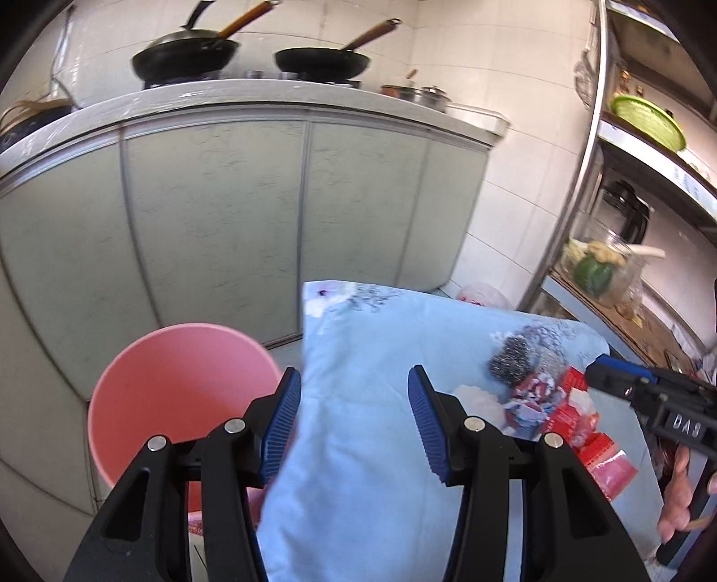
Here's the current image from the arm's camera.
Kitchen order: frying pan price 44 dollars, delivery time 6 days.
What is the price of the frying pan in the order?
44 dollars
is the blue-clothed counter at <358, 448> further away than 300 millimeters from cam
Return a boolean.
False
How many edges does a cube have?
12
What's the depth to the pink bin at <179, 380>, in millimeters?
Approx. 303 millimeters.
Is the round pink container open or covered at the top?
Open
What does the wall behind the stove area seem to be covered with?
White tiles
How far off is the blue-clothed counter at <358, 448> from the pink bin at <179, 380>, in millimeters?
Approx. 252 millimeters.
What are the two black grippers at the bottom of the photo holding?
Nothing
